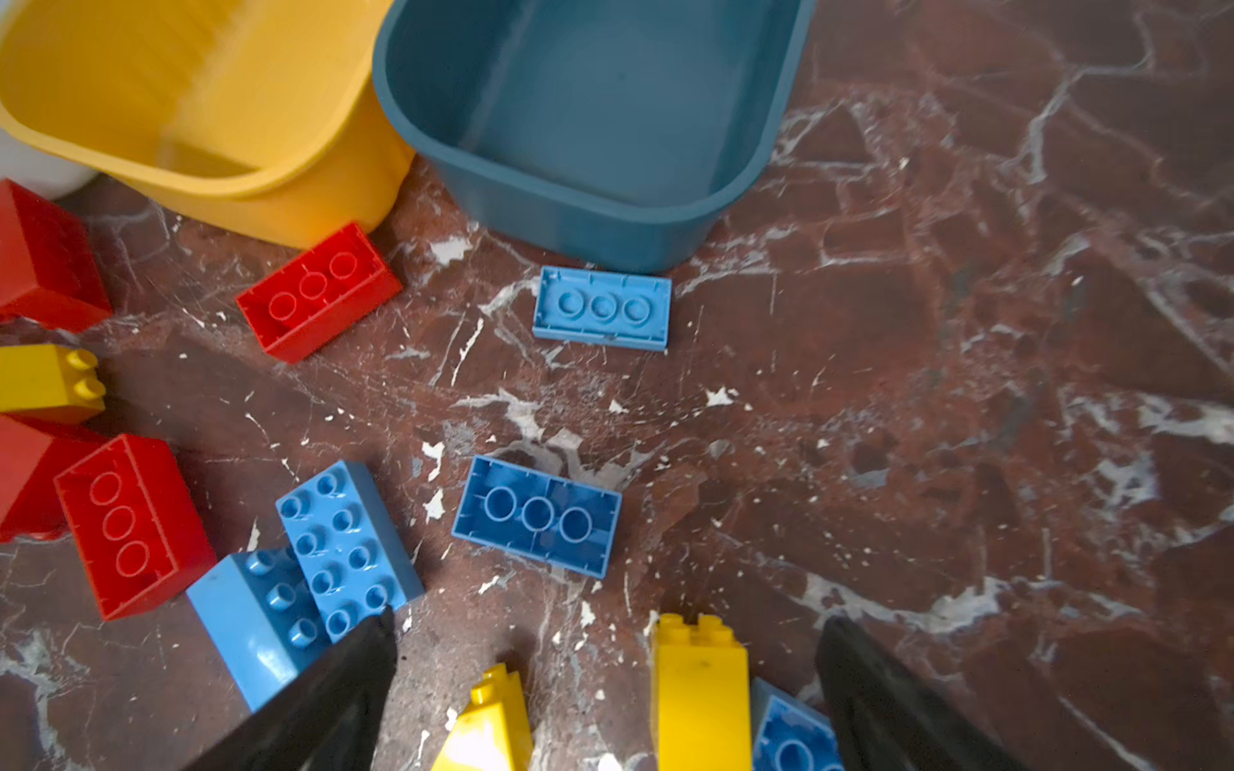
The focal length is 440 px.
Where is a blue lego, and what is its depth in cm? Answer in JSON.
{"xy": [546, 518], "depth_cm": 18.5}
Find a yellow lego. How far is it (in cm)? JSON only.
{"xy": [490, 737], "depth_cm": 15.2}
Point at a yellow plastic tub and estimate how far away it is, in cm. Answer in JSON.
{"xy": [216, 100], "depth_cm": 25.1}
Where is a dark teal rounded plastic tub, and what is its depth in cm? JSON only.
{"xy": [589, 116], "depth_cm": 24.4}
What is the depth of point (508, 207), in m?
0.180
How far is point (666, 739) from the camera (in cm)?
15.1
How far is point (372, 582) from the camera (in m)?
0.176
